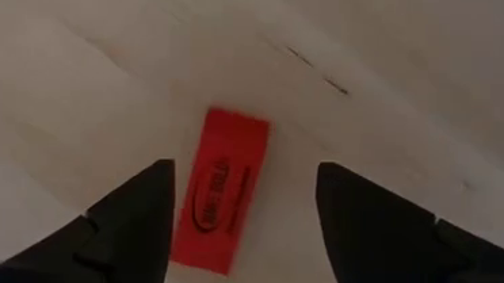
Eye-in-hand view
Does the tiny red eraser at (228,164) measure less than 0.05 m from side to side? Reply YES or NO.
YES
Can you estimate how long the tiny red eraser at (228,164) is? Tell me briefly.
around 0.051 m
